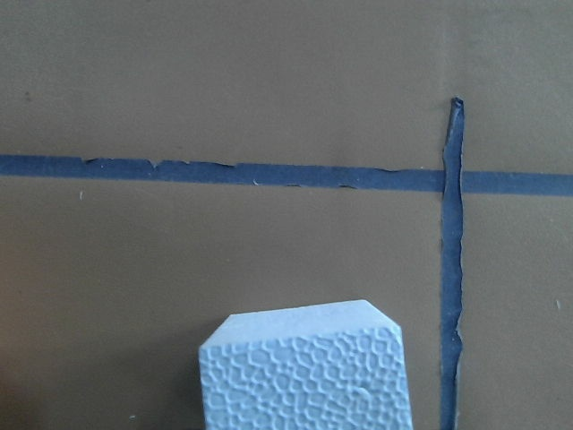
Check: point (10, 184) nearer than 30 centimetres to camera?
Yes

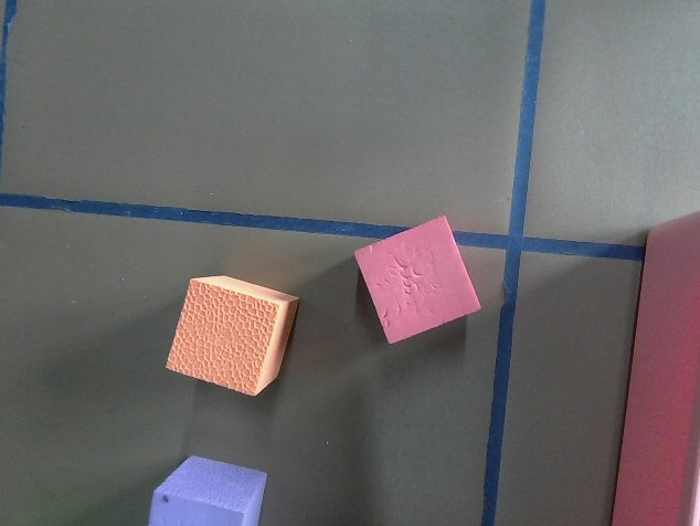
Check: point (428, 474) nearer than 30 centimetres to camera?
No

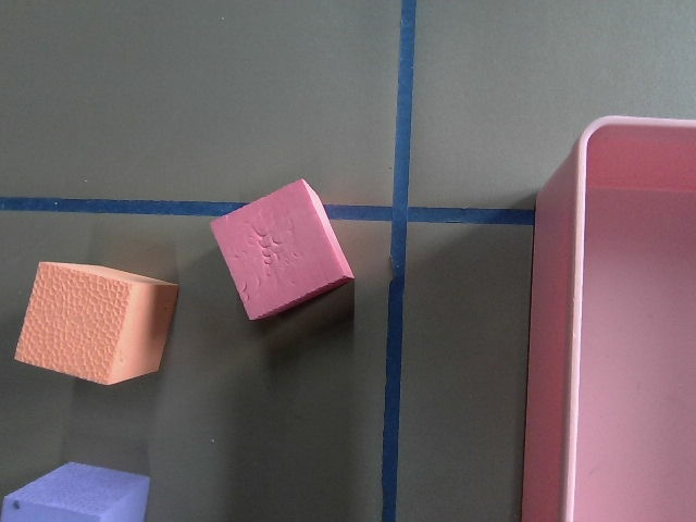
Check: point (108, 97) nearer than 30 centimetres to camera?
No

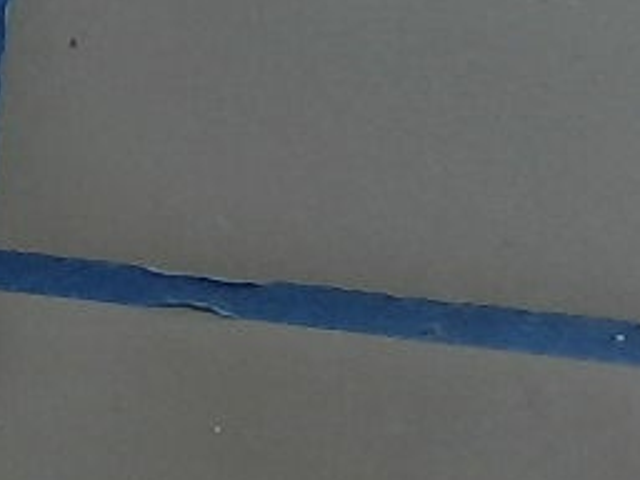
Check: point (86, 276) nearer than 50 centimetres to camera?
Yes

